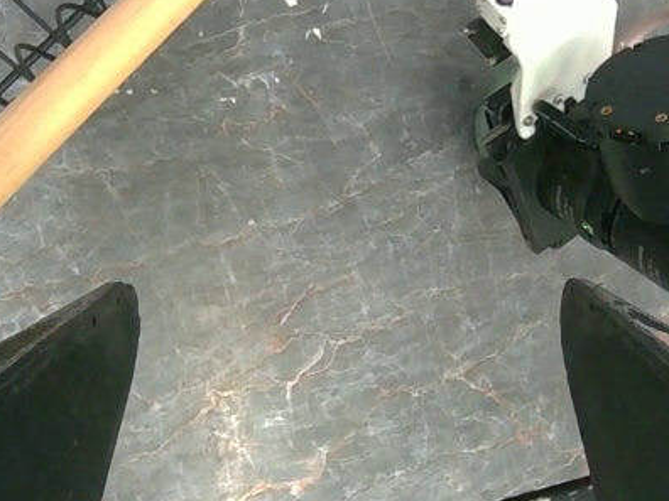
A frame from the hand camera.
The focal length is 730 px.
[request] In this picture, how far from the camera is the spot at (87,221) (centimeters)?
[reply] around 40.7cm
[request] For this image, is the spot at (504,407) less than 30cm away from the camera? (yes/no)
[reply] no
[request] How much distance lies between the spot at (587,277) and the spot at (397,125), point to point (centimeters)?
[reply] around 20.0cm
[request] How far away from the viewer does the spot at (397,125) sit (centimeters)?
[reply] around 48.6cm
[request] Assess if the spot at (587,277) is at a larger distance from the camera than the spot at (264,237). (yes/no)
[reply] yes
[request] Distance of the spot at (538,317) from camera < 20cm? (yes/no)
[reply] no
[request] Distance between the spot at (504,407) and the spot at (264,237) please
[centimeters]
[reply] around 22.1cm
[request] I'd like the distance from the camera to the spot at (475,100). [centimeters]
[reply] around 51.2cm
